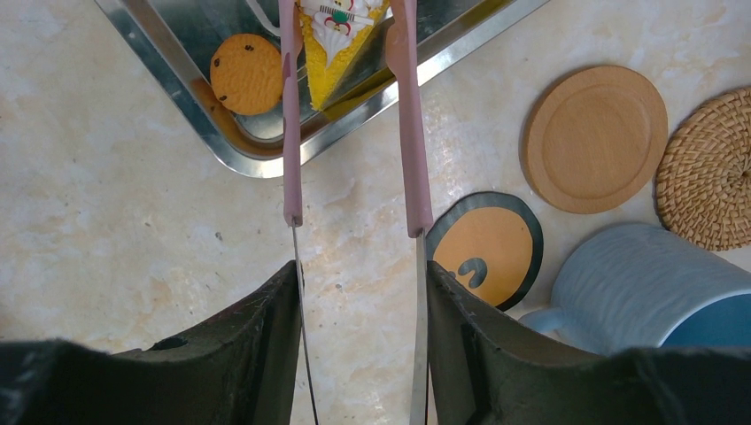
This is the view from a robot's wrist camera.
> Using camera axes x right, y down, z forward, what displacement in centimeters would take the gripper's fingertips to the blue mug?
14.6, 1.7, 5.6
> Taking the camera as the origin, where is the yellow cake slice? Express it as x, y, z in centimeters along x right, y down, z forward.
-1.7, -8.6, 18.8
> Tell me the x, y, z offset in centimeters from the gripper's fingertips to the orange cookie, along camera axes x right, y down, z forward.
-6.7, -9.8, 6.2
